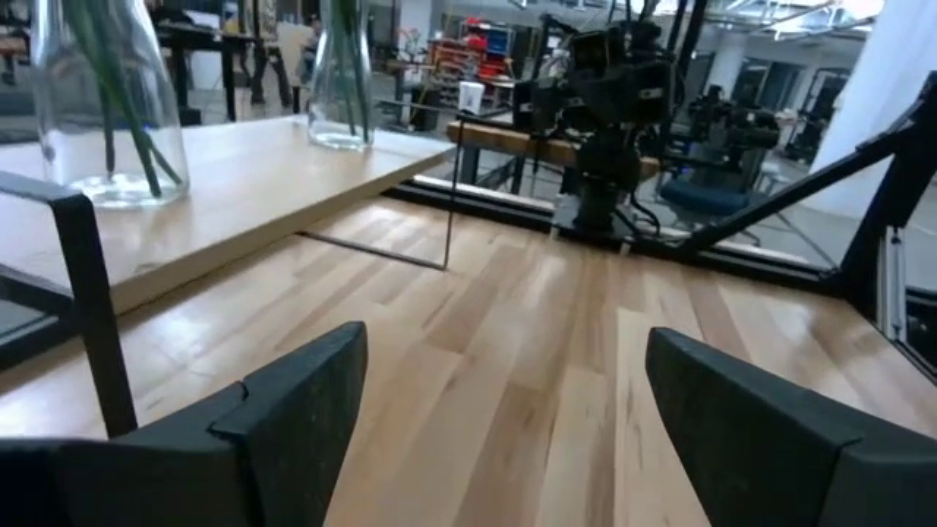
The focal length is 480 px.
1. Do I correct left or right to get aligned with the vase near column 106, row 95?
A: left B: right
A
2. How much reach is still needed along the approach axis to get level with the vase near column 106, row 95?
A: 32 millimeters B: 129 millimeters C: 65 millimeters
B
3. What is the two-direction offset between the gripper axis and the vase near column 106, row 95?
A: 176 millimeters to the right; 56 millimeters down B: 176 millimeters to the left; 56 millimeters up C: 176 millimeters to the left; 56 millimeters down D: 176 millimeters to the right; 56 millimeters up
B
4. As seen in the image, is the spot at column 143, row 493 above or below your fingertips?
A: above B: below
B
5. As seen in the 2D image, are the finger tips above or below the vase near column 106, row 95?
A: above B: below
B
